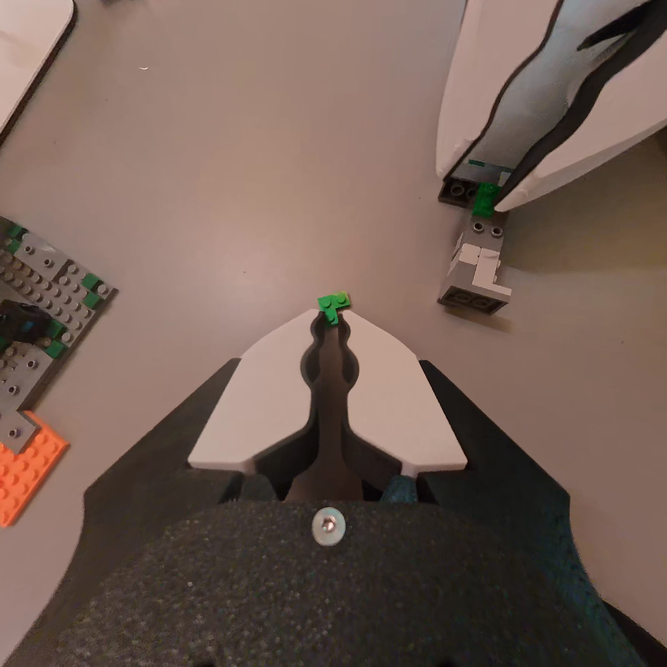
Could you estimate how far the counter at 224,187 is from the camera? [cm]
17 centimetres, roughly.
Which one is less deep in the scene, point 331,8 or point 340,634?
Should be point 340,634.
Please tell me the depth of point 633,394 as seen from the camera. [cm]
Close to 13 centimetres.
